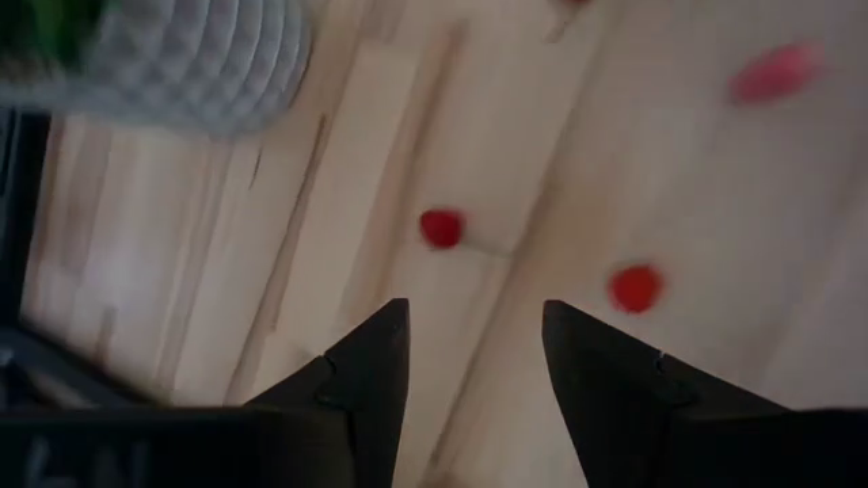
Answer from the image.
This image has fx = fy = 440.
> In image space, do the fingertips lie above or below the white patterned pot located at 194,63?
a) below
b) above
a
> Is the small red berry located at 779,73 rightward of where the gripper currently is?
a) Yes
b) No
a
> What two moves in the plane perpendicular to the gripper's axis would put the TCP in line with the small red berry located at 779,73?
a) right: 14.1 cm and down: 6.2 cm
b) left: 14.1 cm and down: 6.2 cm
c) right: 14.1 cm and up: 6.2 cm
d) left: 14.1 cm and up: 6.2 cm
c
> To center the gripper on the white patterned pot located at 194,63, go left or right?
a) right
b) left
b
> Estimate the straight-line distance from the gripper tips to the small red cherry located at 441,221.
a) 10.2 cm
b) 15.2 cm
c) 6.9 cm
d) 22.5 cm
b
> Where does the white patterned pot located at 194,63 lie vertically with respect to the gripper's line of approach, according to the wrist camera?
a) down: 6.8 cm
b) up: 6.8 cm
b
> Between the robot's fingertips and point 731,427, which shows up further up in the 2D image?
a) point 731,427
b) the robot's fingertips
b
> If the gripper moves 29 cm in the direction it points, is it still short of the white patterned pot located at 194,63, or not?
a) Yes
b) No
b
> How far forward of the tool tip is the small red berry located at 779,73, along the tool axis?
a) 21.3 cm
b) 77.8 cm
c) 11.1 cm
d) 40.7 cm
c
